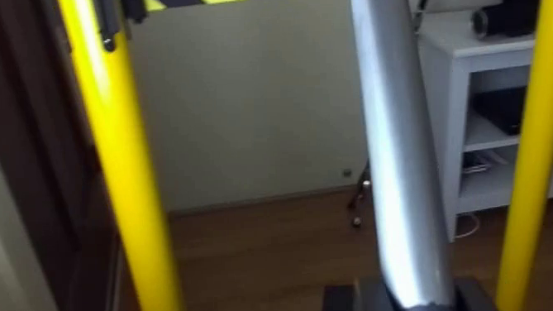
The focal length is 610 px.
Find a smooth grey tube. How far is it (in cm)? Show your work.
Position in the image: (403, 172)
Endpoints: (367, 136), (430, 128)
Span in pixels = √((430 − 367)² + (136 − 128)²) = 64 px
Real span ≈ 1.7 cm
Distance from the camera = focal length × real span ÷ span in pixels = 610 × 1.7 ÷ 64 = 16.2 cm
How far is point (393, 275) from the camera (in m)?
0.154
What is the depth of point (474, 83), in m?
1.928
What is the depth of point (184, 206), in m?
2.180
